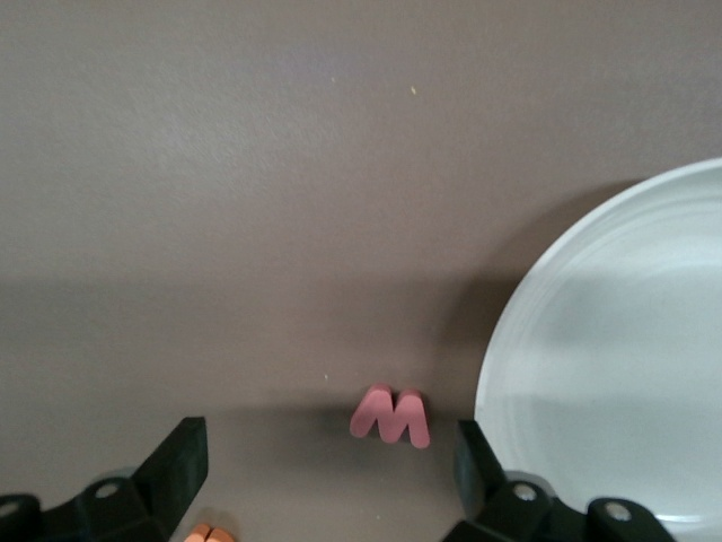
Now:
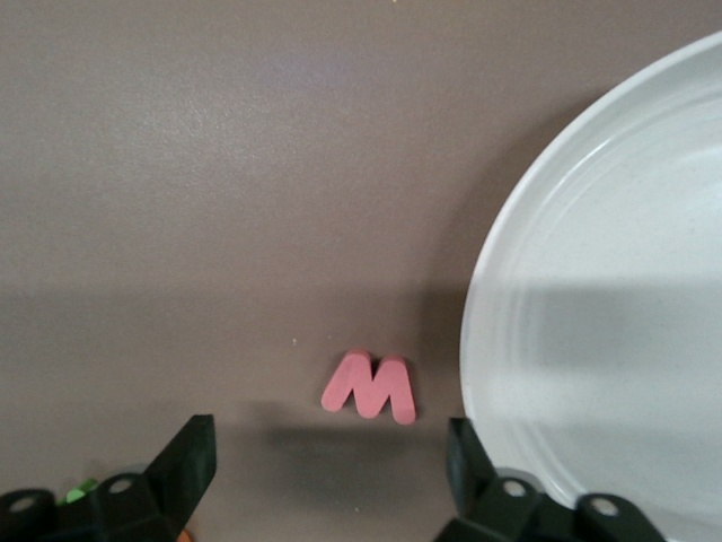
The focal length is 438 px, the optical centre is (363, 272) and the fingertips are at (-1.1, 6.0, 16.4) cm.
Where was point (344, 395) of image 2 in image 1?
[369, 424]
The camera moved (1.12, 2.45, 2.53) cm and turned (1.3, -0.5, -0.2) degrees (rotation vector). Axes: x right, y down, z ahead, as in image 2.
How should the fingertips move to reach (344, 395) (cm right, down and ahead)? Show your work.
In image 1: (369, 424)
Lens distortion: small
Without the rotation = (369, 424) rotated by (-1.3, 0.5, 0.2) degrees = (372, 435)
Parallax in y = 435 − 395 = 40 px
Pixels from centre = 435 − 272 = 163 px
Depth = (focal length × move down − pixels from centre × move ahead) ÷ parallax = (438 × 2.45 − 163 × 2.53) ÷ 40 = (1073.1 − 412.39) ÷ 40 = 660.71 ÷ 40 = 16.5 cm
Right of the camera = (x − centre x) × depth ÷ focal length = (344 − 363) × 16.5 ÷ 438 = -0.7 cm
Down from the camera = (y − centre y) × depth ÷ focal length = (395 − 272) × 16.5 ÷ 438 = 4.6 cm
Offset = (right, down, depth) − fingertips = (-0.7, 4.6, 16.5) − (-1.1, 6.0, 16.4) = (0.4, -1.4, 0.1) cm
Would closing now pinch that exact spot? maybe
